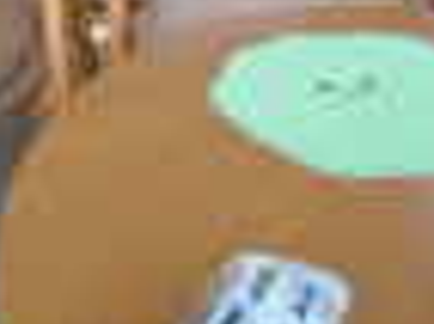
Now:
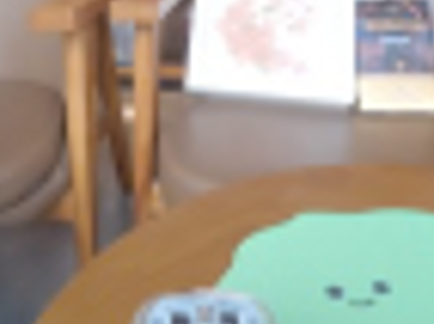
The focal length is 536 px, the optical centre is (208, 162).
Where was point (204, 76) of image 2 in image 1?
out of view
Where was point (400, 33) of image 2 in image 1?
out of view
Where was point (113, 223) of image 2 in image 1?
hidden
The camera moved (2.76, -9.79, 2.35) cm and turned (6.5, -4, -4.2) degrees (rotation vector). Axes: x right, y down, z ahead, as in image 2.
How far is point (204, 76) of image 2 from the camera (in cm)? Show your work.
In image 1: out of view, so can't triangulate
Depth: about 92.7 cm
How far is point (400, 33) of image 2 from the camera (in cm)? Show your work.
In image 1: out of view, so can't triangulate
Depth: about 91.8 cm
